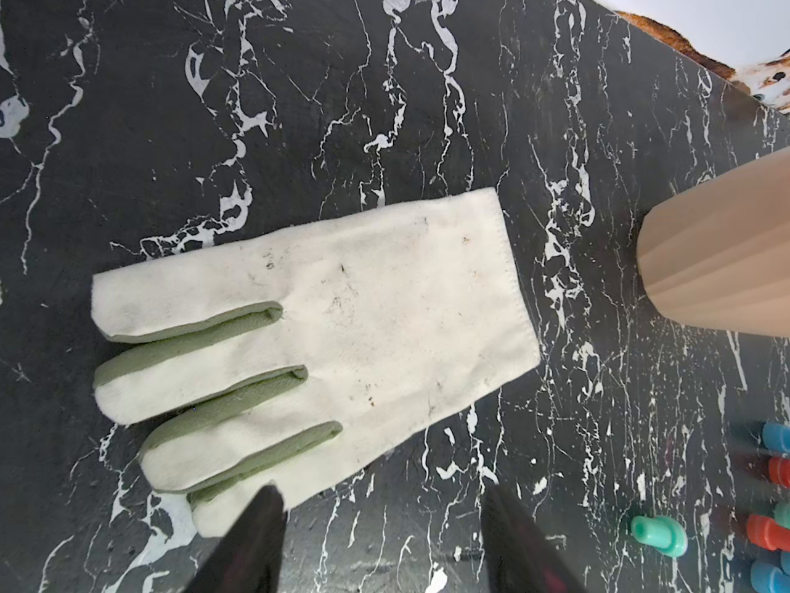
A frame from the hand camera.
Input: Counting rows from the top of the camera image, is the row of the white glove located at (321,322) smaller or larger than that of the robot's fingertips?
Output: smaller
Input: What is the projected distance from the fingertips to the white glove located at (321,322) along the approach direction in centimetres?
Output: 13.5 cm
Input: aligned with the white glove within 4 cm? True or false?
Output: false
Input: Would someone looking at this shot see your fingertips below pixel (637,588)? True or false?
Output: false
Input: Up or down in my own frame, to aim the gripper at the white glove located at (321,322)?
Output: down
